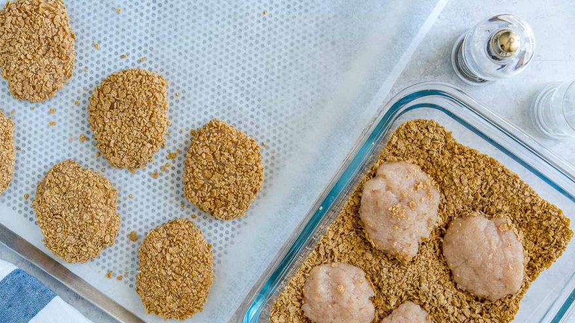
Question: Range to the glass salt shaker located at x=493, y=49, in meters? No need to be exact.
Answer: ~0.41 m

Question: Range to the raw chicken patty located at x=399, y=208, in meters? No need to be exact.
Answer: ~0.40 m

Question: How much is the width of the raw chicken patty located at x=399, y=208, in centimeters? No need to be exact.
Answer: ~5 cm

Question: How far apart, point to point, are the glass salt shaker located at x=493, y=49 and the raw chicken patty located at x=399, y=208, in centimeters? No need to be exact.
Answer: ~11 cm

